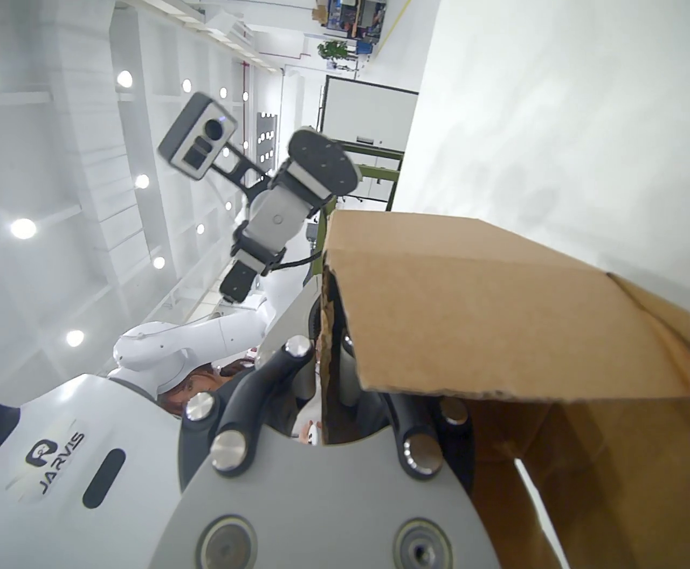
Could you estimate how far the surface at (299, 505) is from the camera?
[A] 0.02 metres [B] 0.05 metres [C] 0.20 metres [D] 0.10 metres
B
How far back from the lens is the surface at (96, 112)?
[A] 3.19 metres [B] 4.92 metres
A
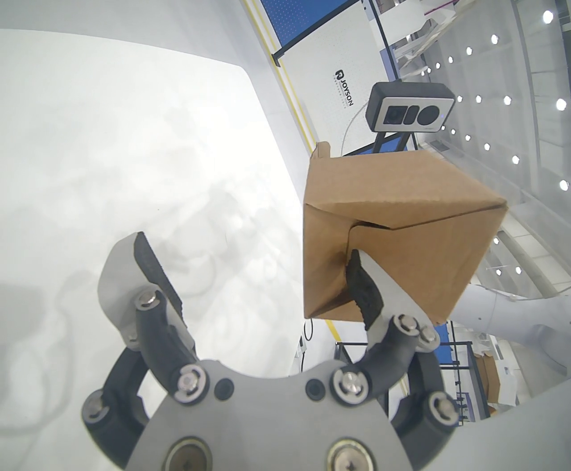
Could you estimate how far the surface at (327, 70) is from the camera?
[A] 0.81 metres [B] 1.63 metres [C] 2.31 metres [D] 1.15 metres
C
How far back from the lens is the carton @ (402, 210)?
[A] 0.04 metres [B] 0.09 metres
B
